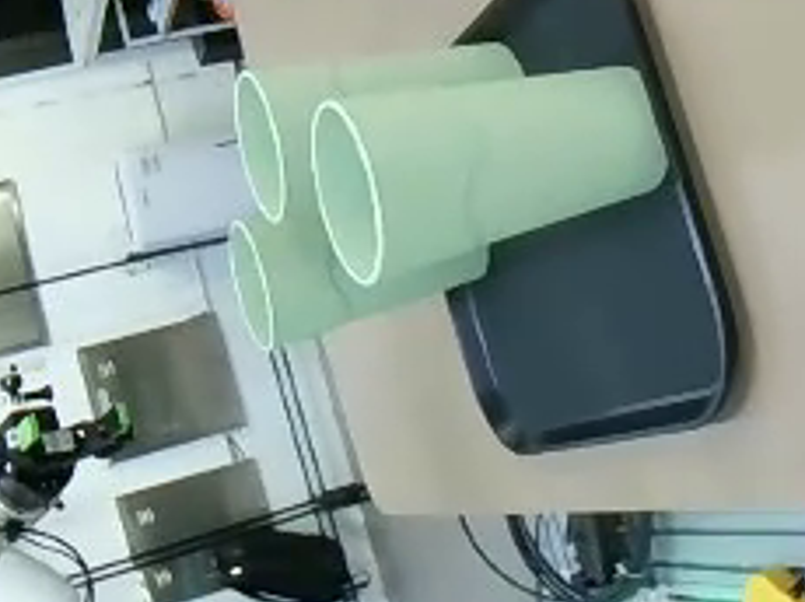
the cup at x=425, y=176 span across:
0.073 m.
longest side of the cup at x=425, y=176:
0.169 m.
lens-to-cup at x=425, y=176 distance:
0.546 m.
